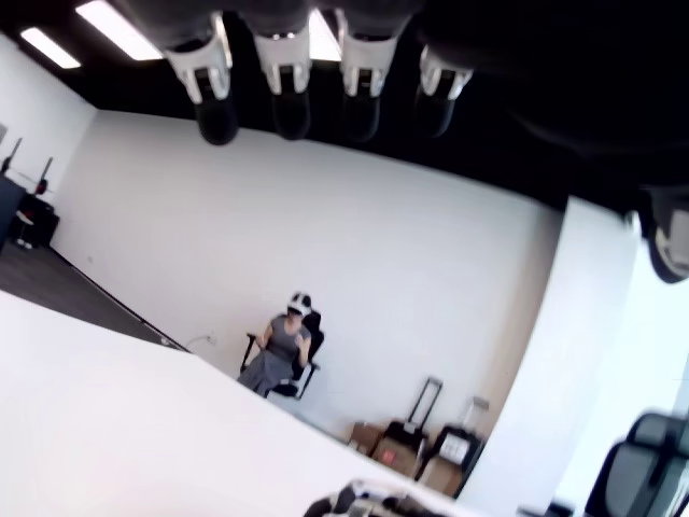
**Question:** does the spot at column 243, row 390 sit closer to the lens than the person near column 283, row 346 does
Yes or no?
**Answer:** Yes.

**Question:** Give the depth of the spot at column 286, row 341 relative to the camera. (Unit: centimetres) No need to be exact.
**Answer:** Close to 347 centimetres.

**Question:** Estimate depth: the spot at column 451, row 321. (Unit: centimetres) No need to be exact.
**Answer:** That's 347 centimetres.

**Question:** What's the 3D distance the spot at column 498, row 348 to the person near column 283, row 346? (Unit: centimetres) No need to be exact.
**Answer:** ~168 centimetres

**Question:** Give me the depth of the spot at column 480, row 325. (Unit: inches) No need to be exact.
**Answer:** Close to 133 inches.

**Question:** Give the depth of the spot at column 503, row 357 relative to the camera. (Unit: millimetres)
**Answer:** Close to 3248 millimetres.

